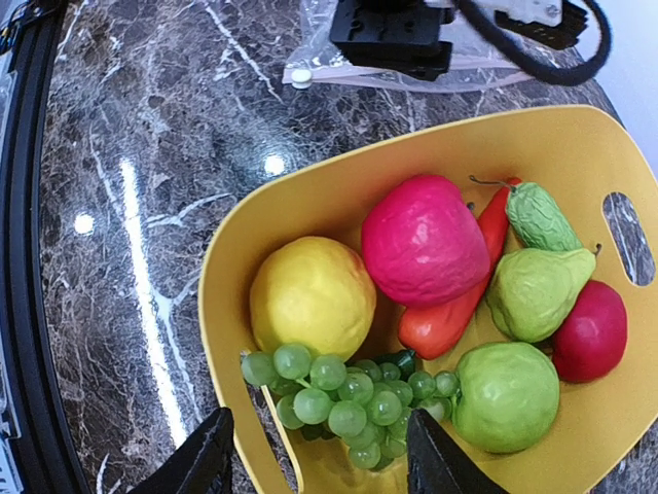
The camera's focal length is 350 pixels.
the spot at pixel (287, 426) distance from lens: 6.6 inches
the spot at pixel (117, 116) z distance from camera: 10.9 inches
sensor-to-spot at pixel (47, 333) distance: 8.8 inches
camera distance difference the spot at pixel (56, 150) vs the spot at pixel (170, 410): 1.6 inches
distance camera to the spot at pixel (172, 84): 11.4 inches
3D dist the spot at pixel (147, 197) to the spot at pixel (170, 410): 6.5 inches
point-to-point distance the spot at pixel (172, 84)–the spot at pixel (117, 116): 2.4 inches
